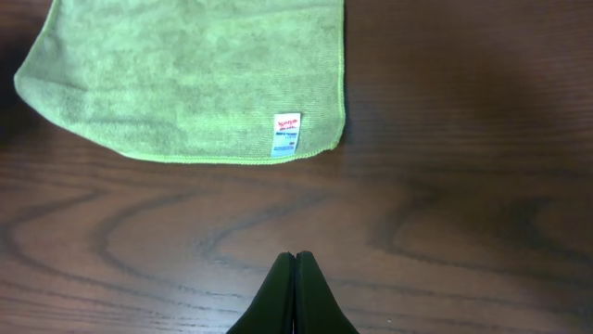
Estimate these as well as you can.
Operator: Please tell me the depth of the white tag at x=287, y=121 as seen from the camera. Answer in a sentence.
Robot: Measured from the camera, the white tag at x=287, y=121 is 0.246 m away.
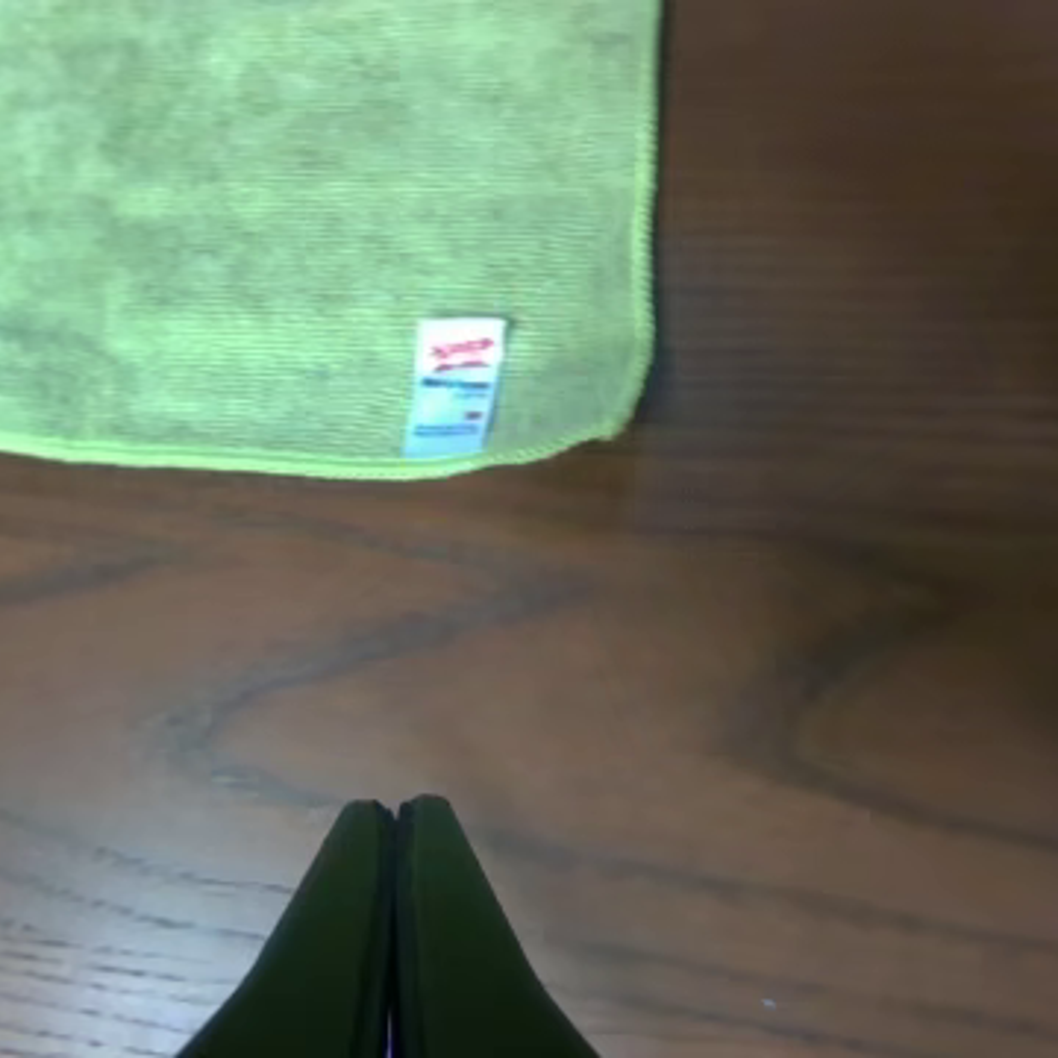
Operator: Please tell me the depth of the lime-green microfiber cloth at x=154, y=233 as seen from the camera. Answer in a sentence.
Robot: Measured from the camera, the lime-green microfiber cloth at x=154, y=233 is 0.264 m away.
